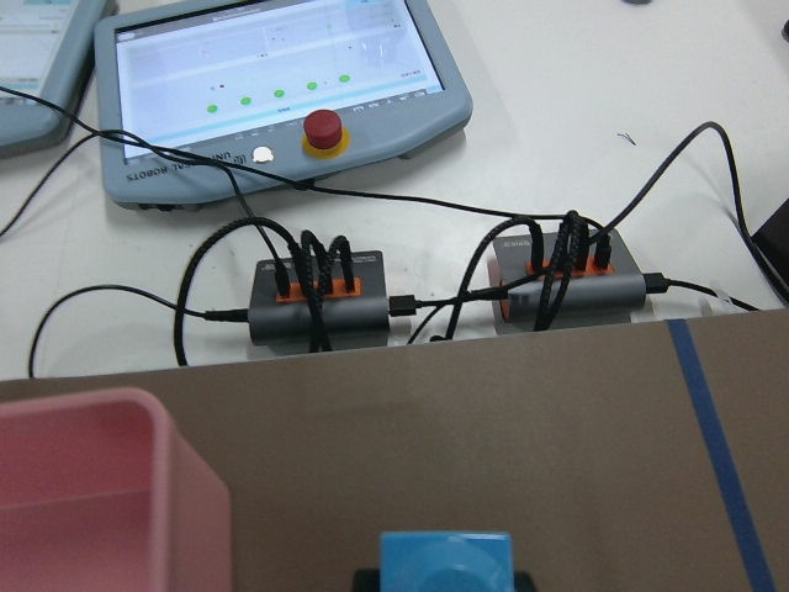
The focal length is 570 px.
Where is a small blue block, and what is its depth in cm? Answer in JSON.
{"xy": [444, 561], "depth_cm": 13.4}
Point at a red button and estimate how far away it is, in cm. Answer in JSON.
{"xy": [323, 128], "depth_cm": 43.0}
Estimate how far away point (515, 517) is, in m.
0.252
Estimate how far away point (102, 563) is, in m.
0.246
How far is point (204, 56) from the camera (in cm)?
50.3
